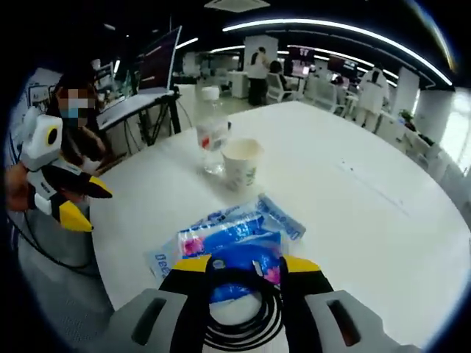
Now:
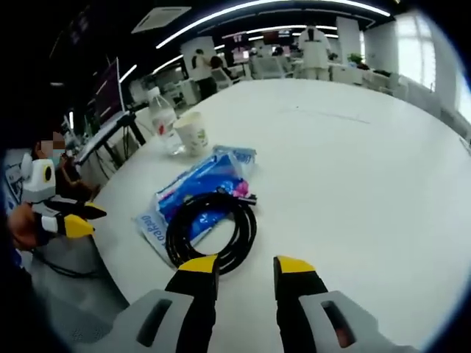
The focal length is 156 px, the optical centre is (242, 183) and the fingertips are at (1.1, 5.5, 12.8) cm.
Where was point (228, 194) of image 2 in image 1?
[263, 276]
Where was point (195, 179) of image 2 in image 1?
[230, 238]
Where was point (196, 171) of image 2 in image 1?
[234, 227]
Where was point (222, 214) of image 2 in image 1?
[249, 290]
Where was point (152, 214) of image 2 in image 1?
[168, 253]
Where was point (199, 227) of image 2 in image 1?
[222, 295]
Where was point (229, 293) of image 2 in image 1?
out of view
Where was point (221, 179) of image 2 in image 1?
[260, 251]
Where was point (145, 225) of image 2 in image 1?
[157, 264]
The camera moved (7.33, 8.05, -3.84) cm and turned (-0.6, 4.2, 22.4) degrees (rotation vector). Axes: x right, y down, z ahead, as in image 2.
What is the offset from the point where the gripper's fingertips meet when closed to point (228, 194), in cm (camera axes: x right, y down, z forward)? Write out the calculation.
In image 1: (263, 276)
Lens distortion: too large to triangulate
Estimated depth ≈ 20.1 cm
Right of the camera = (x - centre x) · depth / focal length = (228 - 242) · 20.1 / 156 = -1.8 cm
Down from the camera = (y - centre y) · depth / focal length = (194 - 183) · 20.1 / 156 = 1.4 cm
Offset = (right, down, depth) - fingertips = (-1.8, 1.4, 20.1) - (1.1, 5.5, 12.8) = (-2.9, -4.1, 7.3) cm
Between the fingers? no
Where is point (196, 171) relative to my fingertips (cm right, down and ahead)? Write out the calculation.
In image 1: (234, 227)
Lens distortion: small
Corrected for the turn = (234, 227) rotated by (0.6, -4.2, -22.4) degrees = (240, 227)
Parallax in y = 227 - 171 = 56 px
Pixels from centre = 227 - 183 = 44 px
Depth = (focal length · move down - pixels from centre · move ahead) / parallax = (156 · 8.05 - 44 · (-3.84)) / 56 = (1255.8 - (-168.96)) / 56 = 1424.76 / 56 = 25.4 cm
Right of the camera = (x - centre x) · depth / focal length = (196 - 242) · 25.4 / 156 = -7.5 cm
Down from the camera = (y - centre y) · depth / focal length = (171 - 183) · 25.4 / 156 = -2.0 cm
Offset = (right, down, depth) - fingertips = (-7.5, -2.0, 25.4) - (1.1, 5.5, 12.8) = (-8.6, -7.5, 12.6) cm
Between the fingers? no
